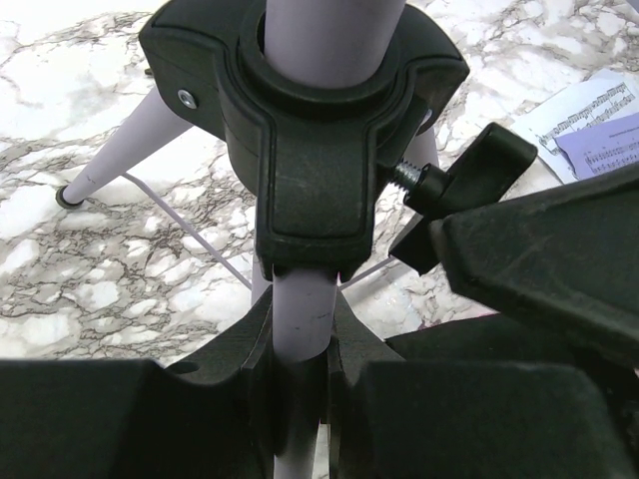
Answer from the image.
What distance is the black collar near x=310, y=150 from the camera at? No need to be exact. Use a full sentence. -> Seen from the camera, the black collar near x=310, y=150 lies at a depth of 6 cm.
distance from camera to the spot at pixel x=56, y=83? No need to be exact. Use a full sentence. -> The spot at pixel x=56, y=83 appears at a camera distance of 36 cm.
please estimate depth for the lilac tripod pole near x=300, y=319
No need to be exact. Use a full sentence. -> From the viewpoint of this photo, the lilac tripod pole near x=300, y=319 is 8 cm away.
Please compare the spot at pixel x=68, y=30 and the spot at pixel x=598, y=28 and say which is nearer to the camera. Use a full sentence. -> Between the spot at pixel x=68, y=30 and the spot at pixel x=598, y=28, the lens is nearest to the spot at pixel x=68, y=30.
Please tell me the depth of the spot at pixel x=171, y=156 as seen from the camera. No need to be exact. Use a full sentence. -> From the lens, the spot at pixel x=171, y=156 is about 36 cm away.
